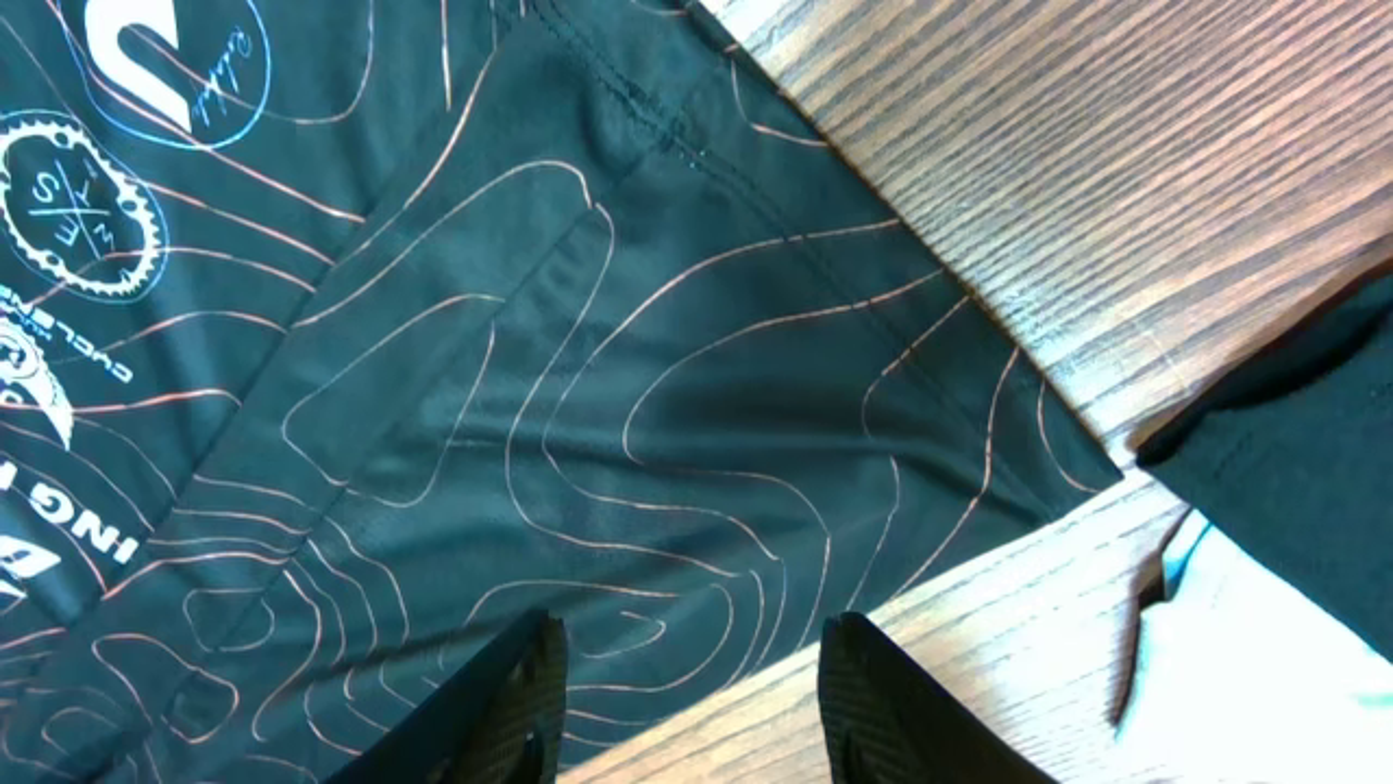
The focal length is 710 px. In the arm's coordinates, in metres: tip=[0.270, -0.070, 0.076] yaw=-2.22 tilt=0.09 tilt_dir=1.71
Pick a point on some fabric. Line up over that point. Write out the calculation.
Fabric: pixel (510, 347)
Going straight down, the gripper lands at: (715, 366)
Error right in the picture ≈ -0.051 m
Error up in the picture ≈ 0.003 m
Picture right, in the arm's axes = (cos(yaw), sin(yaw)) = (cos(-2.22), sin(-2.22)) = (-0.605, -0.797)
Picture up, in the arm's axes = (-sin(yaw), cos(yaw)) = (0.797, -0.605)
Move = error right × picture right + error up × picture up = -0.051 × (-0.605, -0.797) + 0.003 × (0.797, -0.605) = (0.033, 0.039) m
Target = tip + move = (0.270, -0.070) + (0.033, 0.039) = (0.303, -0.031) m
Distance to move = √(0.033² + 0.039²) = 0.051 m
Already lined up (within 0.02 m)? 0.051 ≥ 0.02, so no
